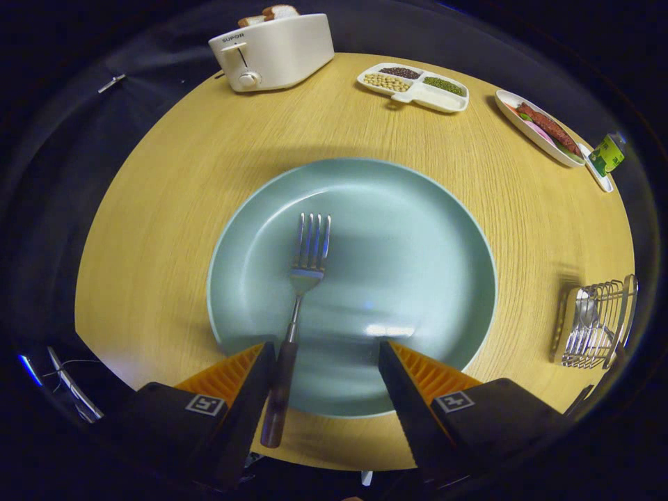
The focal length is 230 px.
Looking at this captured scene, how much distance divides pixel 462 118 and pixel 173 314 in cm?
42.8

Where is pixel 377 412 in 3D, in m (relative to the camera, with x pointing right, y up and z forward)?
(0.030, -0.123, 0.112)

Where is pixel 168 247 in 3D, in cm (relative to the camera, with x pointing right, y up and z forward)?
(-16.6, 0.6, 18.7)

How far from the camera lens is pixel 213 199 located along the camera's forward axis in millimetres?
199

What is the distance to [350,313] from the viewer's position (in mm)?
155

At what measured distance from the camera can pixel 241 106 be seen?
0.826 ft

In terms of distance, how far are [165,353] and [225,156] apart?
24.8cm

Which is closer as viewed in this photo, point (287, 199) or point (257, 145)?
point (287, 199)

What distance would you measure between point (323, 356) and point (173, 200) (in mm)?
238

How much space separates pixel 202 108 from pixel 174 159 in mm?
147

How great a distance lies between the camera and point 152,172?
8.86 inches

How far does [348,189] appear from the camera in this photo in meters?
0.179

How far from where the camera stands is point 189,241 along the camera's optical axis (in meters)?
0.187

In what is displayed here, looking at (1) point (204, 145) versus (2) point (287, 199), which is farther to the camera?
(1) point (204, 145)

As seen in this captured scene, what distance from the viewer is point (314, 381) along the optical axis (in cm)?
13.7

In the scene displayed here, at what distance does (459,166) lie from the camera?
0.195 metres

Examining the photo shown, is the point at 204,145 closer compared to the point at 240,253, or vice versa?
the point at 240,253

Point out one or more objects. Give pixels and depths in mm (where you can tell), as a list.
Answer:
- wooden table (170, 209): 201 mm
- pale blue plate (419, 230): 168 mm
- wire cutlery holder (598, 323)
- fork (303, 277): 161 mm
